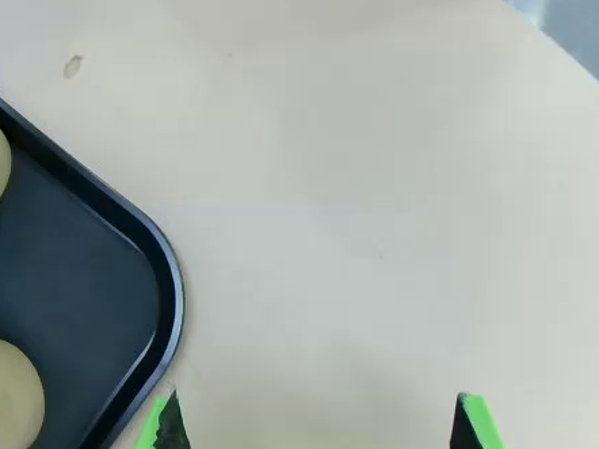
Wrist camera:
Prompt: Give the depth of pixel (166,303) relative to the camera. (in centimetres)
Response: 23.7cm.

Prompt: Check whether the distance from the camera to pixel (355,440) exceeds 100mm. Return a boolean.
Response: True

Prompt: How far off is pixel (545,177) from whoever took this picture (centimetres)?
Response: 28.8cm.

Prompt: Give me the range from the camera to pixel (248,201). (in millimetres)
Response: 261mm.

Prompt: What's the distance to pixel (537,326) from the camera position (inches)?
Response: 10.3in.

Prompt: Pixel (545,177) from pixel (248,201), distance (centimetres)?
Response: 18.7cm.

